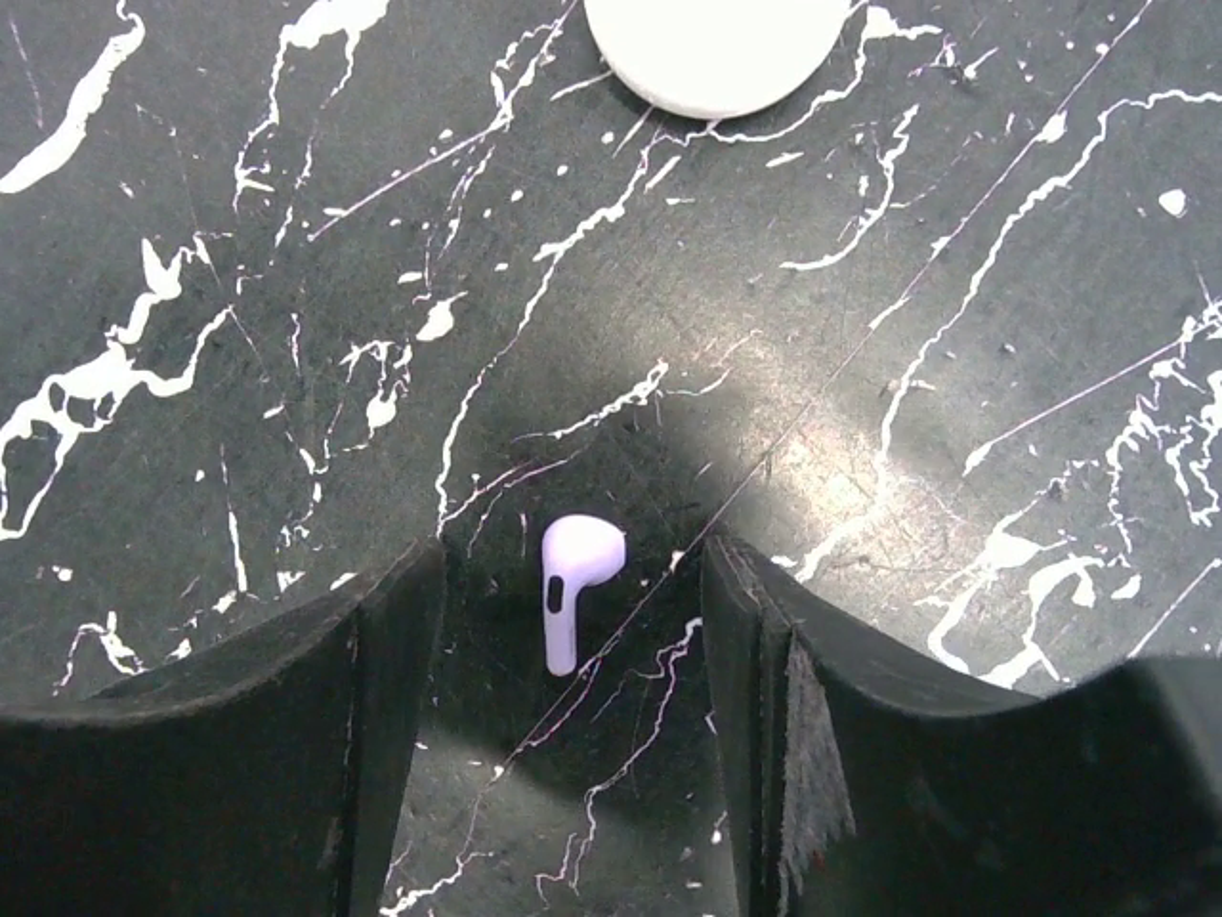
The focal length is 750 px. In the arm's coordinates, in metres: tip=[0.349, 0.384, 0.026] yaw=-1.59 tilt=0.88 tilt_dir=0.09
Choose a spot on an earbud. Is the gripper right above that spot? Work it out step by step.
Earbud: at (583, 545)
Where the gripper would land: (571, 550)
Gap right in the image ≈ 0.003 m
Gap up in the image ≈ 0.002 m
Image right, in the arm's axes = (cos(yaw), sin(yaw)) = (cos(-1.59), sin(-1.59)) = (-0.019, -1.000)
Image up, in the arm's axes = (-sin(yaw), cos(yaw)) = (1.000, -0.019)
Move = gap right × image right + gap up × image up = 0.003 × (-0.019, -1.000) + 0.002 × (1.000, -0.019) = (0.002, -0.003) m
Target = tip + move = (0.349, 0.384) + (0.002, -0.003) = (0.351, 0.381) m
Distance to move = √(0.002² + (-0.003)²) = 0.004 m
Lined up (within 0.02 m)? 0.004 < 0.02, so yes
